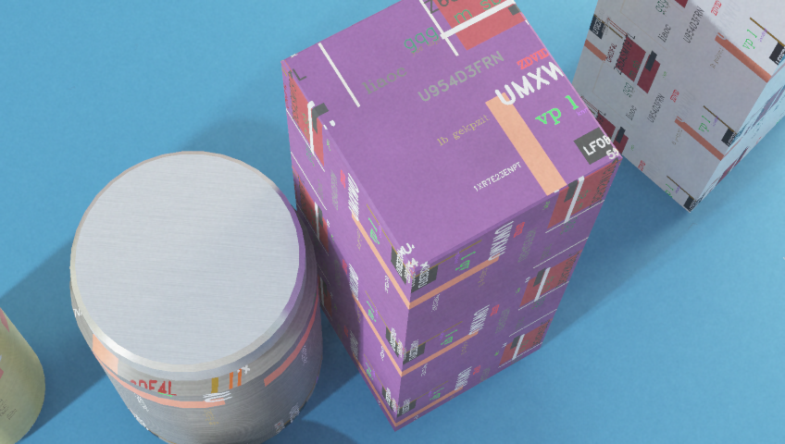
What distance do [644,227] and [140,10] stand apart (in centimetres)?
24.0

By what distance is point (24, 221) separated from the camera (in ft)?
1.994

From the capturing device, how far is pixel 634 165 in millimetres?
622

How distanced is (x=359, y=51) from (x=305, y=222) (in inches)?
4.62

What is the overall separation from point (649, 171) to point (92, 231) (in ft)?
0.820

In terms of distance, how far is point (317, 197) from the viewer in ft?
1.556

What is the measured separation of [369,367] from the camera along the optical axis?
21.83 inches

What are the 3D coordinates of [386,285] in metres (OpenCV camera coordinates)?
(-0.002, 0.019, 0.439)

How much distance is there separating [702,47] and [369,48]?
0.497ft

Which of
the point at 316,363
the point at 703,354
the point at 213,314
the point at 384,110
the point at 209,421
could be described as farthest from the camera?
the point at 703,354

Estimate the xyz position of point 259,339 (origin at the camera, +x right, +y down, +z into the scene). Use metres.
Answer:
(-0.043, 0.038, 0.469)

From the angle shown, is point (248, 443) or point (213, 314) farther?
point (248, 443)

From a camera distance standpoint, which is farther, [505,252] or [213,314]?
[213,314]

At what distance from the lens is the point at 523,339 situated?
0.558 m

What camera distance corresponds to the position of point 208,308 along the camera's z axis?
471 mm

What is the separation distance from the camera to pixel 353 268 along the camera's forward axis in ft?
1.570

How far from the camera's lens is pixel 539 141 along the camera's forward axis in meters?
0.408
